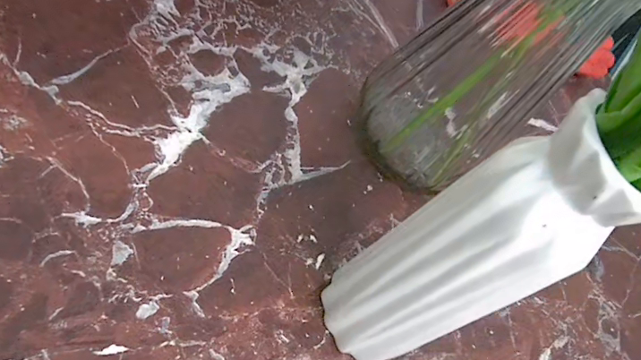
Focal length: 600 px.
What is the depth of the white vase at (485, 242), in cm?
25.3
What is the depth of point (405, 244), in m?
0.299
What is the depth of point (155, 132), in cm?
35.9
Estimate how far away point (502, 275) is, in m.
0.263
